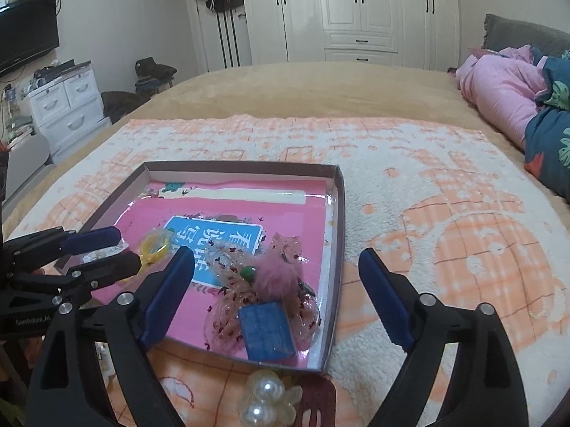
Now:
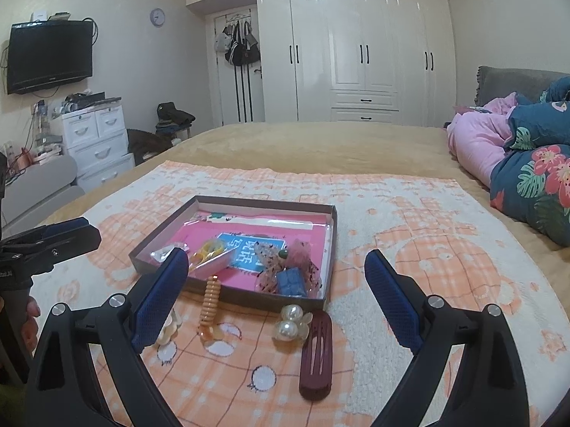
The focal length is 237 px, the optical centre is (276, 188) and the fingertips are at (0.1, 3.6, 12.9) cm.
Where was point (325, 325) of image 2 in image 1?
[324, 399]
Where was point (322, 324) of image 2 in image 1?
[319, 398]
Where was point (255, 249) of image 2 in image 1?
[210, 253]
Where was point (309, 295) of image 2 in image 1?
[298, 348]
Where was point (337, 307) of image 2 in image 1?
[346, 355]
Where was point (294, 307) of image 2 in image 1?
[269, 383]
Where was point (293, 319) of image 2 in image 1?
[267, 400]
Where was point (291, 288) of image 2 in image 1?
[264, 342]
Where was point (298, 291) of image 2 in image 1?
[276, 350]
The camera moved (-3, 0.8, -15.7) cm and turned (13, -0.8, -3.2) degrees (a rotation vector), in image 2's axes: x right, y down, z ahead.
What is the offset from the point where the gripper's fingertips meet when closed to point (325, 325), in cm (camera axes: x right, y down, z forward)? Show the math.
In image 1: (324, 399)
Lens distortion: too large to triangulate
Depth ≈ 22.9 cm
Right of the camera ≈ 5.5 cm
Down from the camera ≈ 15.4 cm
From the fingertips = (right, down, depth) - fingertips = (5.5, 15.4, 22.9) - (0.1, 3.6, 12.9) = (5.4, 11.8, 10.0) cm
Between the fingers? no
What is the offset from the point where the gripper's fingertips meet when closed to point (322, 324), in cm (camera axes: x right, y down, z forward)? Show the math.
In image 1: (319, 398)
Lens distortion: too large to triangulate
Depth ≈ 23.0 cm
Right of the camera ≈ 5.2 cm
Down from the camera ≈ 15.3 cm
From the fingertips = (right, down, depth) - fingertips = (5.2, 15.3, 23.0) - (0.1, 3.6, 12.9) = (5.1, 11.7, 10.1) cm
Between the fingers? no
